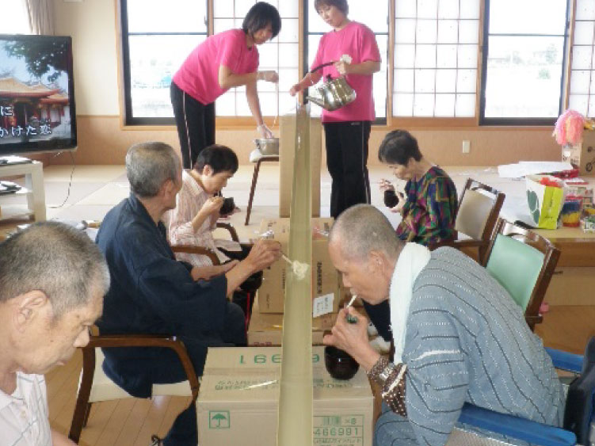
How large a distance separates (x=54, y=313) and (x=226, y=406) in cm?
59

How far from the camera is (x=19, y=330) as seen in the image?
1.03 meters

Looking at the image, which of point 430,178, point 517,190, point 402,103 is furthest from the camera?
point 402,103

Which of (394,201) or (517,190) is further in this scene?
(517,190)

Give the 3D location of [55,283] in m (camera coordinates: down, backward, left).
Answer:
(0.09, -1.02, 0.35)

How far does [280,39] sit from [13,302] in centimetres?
662

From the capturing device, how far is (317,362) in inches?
66.7

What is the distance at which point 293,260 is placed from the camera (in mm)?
2283

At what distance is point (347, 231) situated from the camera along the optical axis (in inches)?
59.8

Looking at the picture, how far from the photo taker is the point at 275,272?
2600mm

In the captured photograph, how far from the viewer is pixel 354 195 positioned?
161 inches

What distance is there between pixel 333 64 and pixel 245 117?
11.2ft

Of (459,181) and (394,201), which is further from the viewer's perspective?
(459,181)

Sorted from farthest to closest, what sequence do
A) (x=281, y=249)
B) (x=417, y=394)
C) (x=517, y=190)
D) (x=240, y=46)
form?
(x=517, y=190)
(x=240, y=46)
(x=281, y=249)
(x=417, y=394)

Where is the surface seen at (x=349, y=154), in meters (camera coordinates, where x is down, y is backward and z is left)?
(-0.39, -4.05, -0.30)

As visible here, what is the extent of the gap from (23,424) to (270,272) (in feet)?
4.96

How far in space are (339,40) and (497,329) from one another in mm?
2936

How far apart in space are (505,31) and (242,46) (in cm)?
433

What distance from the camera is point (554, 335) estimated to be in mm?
2977

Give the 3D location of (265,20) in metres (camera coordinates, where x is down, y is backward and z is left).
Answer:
(-1.07, -3.77, 0.17)

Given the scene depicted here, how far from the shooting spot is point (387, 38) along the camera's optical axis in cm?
734

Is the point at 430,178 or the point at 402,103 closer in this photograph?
the point at 430,178

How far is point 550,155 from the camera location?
24.2 feet
